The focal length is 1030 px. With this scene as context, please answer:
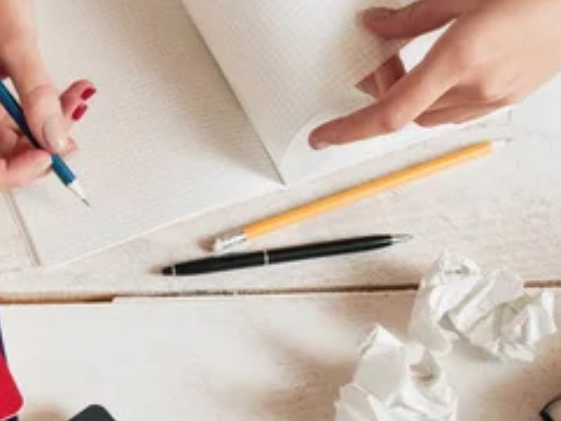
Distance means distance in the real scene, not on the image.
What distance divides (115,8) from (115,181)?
0.14 m

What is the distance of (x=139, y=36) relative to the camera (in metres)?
0.74

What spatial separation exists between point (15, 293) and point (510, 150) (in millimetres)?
351

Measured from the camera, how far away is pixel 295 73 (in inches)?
26.5

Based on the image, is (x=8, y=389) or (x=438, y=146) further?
(x=438, y=146)

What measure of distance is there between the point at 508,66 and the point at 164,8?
24cm

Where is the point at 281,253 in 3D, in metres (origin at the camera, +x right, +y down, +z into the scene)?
(0.00, 0.03, 0.67)

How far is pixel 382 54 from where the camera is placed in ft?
2.24

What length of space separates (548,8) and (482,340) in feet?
0.72

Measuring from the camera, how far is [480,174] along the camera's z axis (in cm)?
73

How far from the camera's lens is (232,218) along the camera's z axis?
68 centimetres

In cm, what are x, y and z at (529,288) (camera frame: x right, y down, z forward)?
(16, 5, 69)

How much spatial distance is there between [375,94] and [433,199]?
0.08 m

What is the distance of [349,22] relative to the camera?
2.24ft

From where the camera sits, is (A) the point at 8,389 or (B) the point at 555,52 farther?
(B) the point at 555,52

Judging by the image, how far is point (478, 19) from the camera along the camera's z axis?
2.22 ft

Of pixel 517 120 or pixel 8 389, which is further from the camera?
pixel 517 120

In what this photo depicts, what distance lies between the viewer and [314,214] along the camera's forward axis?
69 cm

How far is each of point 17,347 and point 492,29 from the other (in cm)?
36

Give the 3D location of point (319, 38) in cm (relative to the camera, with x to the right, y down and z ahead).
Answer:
(2, -11, 68)

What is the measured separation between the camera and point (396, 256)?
69 cm
